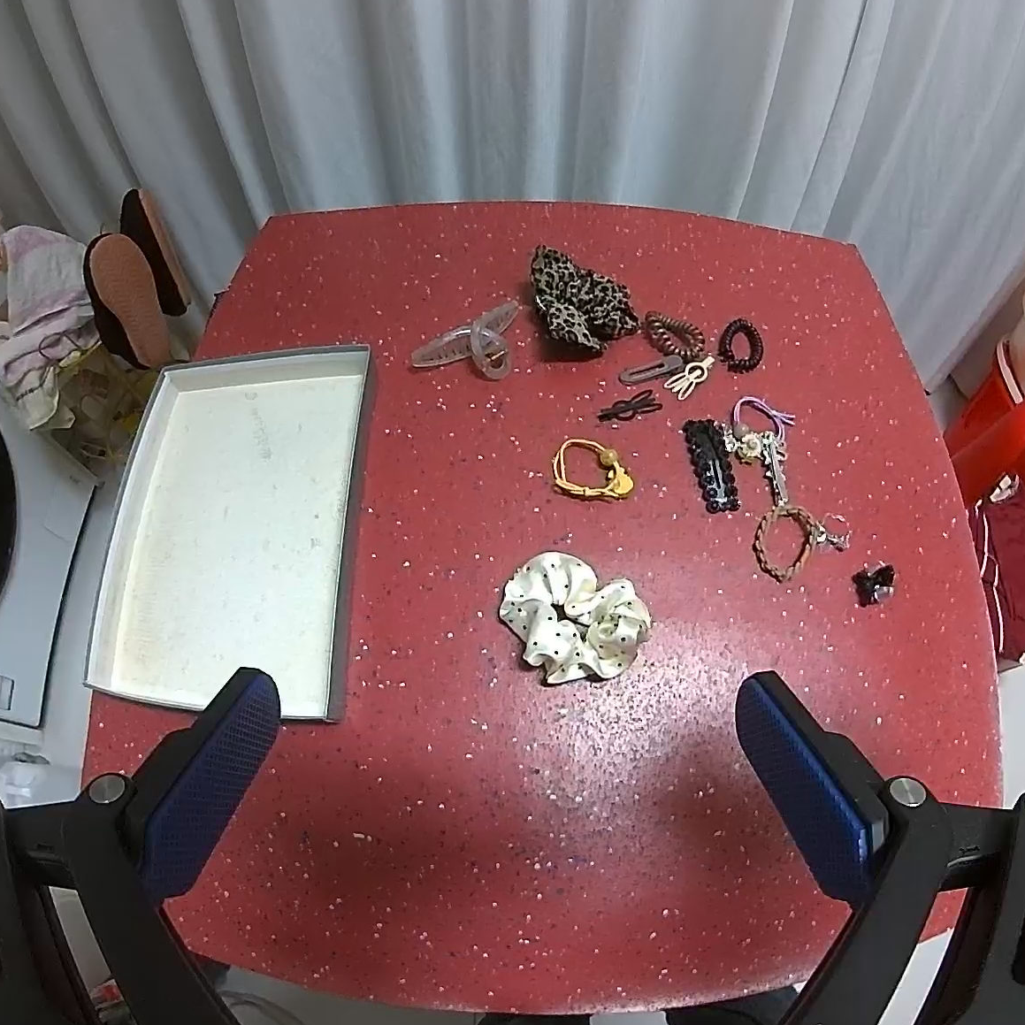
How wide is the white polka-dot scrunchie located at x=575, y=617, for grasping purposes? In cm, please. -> About 9.5 centimeters
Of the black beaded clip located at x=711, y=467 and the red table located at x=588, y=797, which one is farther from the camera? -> The black beaded clip
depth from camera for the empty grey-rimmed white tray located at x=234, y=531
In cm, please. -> About 38.5 centimeters
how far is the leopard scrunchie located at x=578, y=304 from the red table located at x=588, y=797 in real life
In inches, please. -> About 14.9 inches
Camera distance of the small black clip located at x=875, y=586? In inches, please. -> About 13.4 inches
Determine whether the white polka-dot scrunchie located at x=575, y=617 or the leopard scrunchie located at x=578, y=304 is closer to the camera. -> The white polka-dot scrunchie
